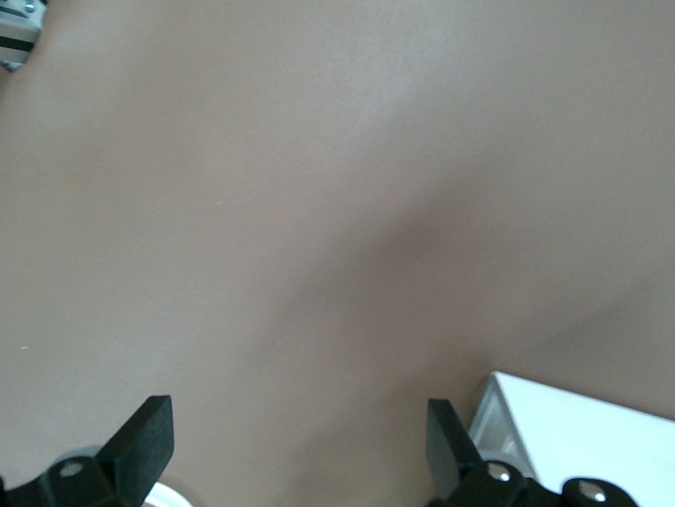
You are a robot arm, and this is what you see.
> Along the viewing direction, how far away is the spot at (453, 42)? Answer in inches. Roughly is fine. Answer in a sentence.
From the viewpoint of this photo, the spot at (453, 42) is 15 in away.
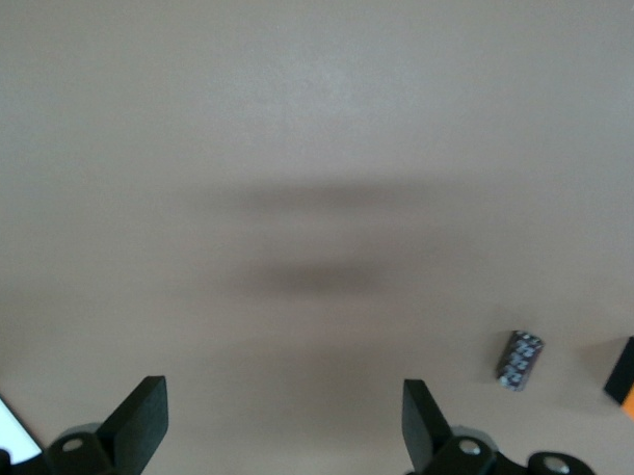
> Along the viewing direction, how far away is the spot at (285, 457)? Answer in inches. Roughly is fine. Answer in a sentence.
From the viewpoint of this photo, the spot at (285, 457) is 20 in away.
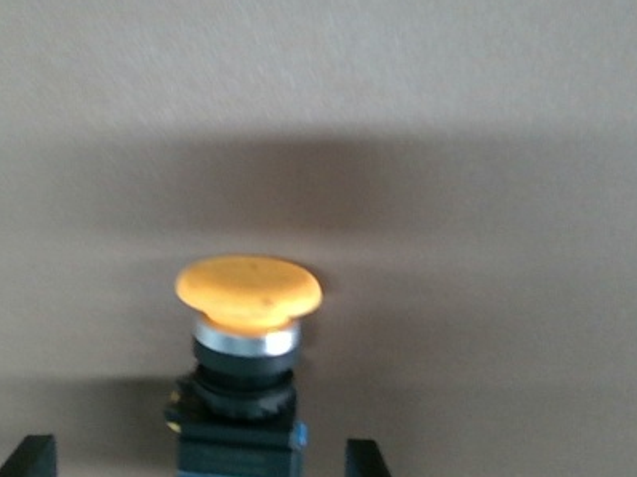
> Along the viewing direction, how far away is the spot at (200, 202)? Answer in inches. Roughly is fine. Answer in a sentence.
From the viewpoint of this photo, the spot at (200, 202) is 7 in away.
